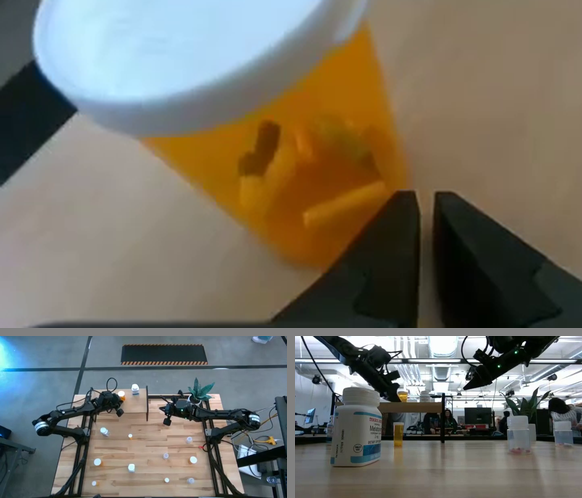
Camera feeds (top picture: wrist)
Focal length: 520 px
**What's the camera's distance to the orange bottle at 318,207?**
About 10.0 centimetres.

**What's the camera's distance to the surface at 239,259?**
About 12.1 centimetres.

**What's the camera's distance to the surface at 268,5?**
About 6.5 centimetres.

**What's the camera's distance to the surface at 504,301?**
About 6.1 centimetres.

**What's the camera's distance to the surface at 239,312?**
About 11.5 centimetres.

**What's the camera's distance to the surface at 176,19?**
About 6.9 centimetres.

